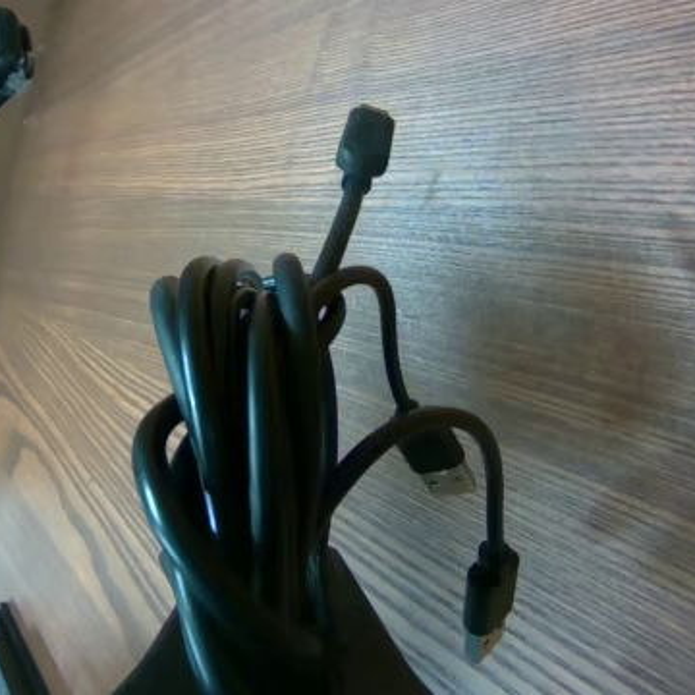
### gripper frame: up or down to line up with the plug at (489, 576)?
Down.

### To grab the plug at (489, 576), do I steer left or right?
Right.

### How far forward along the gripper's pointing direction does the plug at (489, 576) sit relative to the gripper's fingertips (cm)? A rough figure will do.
4 centimeters.

